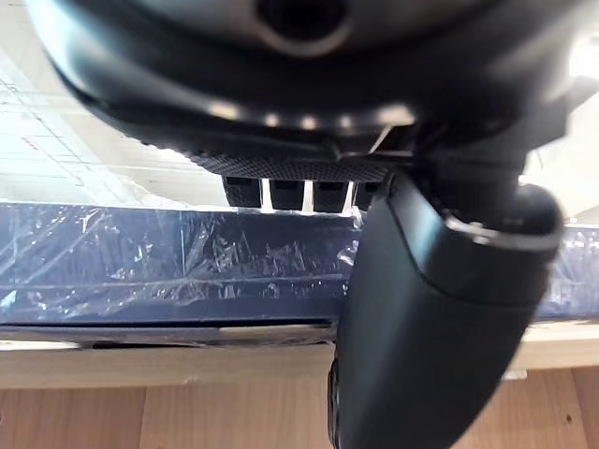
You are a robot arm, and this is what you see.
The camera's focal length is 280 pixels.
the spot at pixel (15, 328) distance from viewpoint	9.3cm
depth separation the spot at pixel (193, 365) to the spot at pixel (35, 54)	7.7cm
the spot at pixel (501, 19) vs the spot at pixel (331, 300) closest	the spot at pixel (501, 19)
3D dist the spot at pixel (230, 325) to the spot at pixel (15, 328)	7.4cm
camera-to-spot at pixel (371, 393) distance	6.3cm
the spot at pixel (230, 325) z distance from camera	9.4cm
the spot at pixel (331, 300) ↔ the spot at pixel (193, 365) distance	6.5cm
